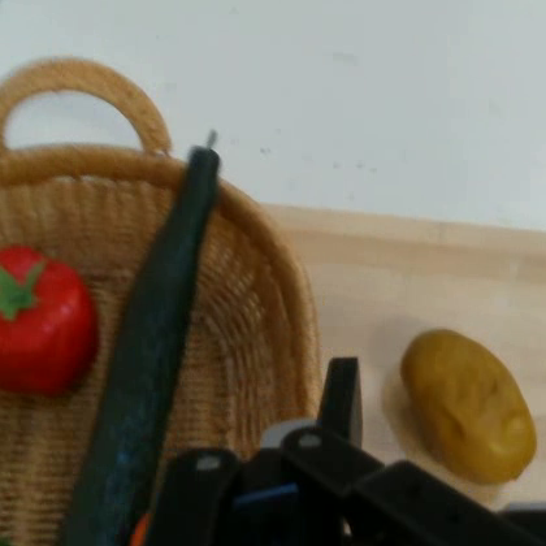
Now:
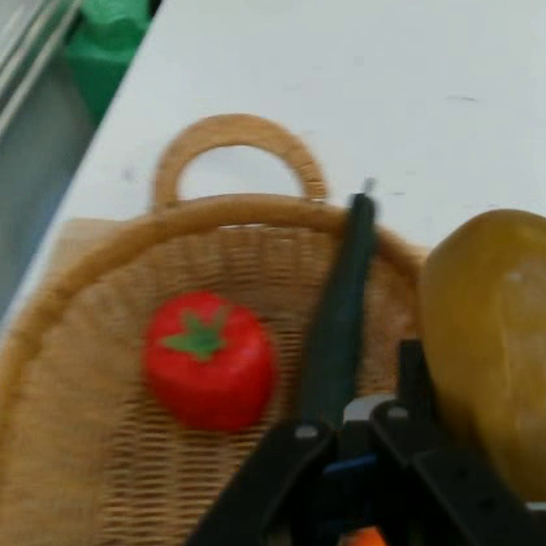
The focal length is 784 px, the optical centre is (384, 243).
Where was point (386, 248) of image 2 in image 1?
[230, 205]
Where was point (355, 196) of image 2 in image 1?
[195, 149]
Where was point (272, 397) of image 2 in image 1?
[100, 358]
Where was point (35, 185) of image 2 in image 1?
out of view
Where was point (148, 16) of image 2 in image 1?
out of view
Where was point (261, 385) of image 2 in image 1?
[81, 345]
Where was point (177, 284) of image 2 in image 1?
[7, 238]
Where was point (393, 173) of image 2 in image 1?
[260, 130]
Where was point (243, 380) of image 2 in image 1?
[58, 339]
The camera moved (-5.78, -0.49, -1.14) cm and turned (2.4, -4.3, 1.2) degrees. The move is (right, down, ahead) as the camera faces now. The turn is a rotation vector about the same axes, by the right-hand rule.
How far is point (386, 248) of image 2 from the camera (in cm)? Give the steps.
Match in image 1: (230, 205)
Lens distortion: small
Without the rotation = (230, 205) rotated by (-2.4, 4.3, -1.2) degrees = (290, 241)
Disparity in x = 290 - 386 = -96 px
Pixels from centre = 290 - 384 = -94 px
Depth = (focal length * move right - pixels from centre * move ahead) / disparity = (784 * (-5.78) - (-94) * (-1.14)) / (-96) = (-4531.52 - 107.16) / (-96) = -4638.68 / (-96) = 48.3 cm
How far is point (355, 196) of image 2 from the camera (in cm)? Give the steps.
Match in image 1: (195, 149)
Lens distortion: small
Without the rotation = (195, 149) rotated by (-2.4, 4.3, -1.2) degrees = (255, 187)
Disparity in x = 255 - 355 = -100 px
Pixels from centre = 255 - 384 = -129 px
Depth = (focal length * move right - pixels from centre * move ahead) / disparity = (784 * (-5.78) - (-129) * (-1.14)) / (-100) = (-4531.52 - 147.06) / (-100) = -4678.58 / (-100) = 46.8 cm
